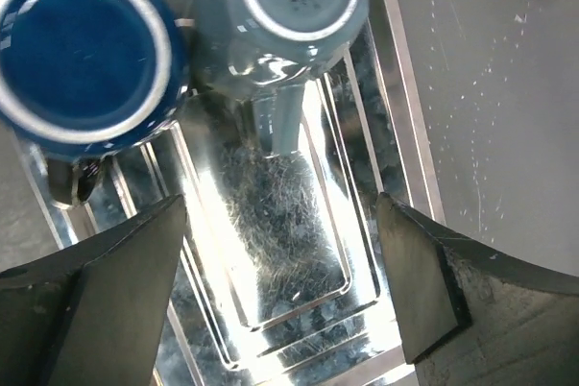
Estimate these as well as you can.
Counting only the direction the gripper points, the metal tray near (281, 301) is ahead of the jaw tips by 1.4 cm.
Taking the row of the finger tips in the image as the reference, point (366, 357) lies below it.
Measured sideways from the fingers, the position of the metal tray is 0.3 cm to the right.
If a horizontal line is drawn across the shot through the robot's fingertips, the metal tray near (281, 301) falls below it.
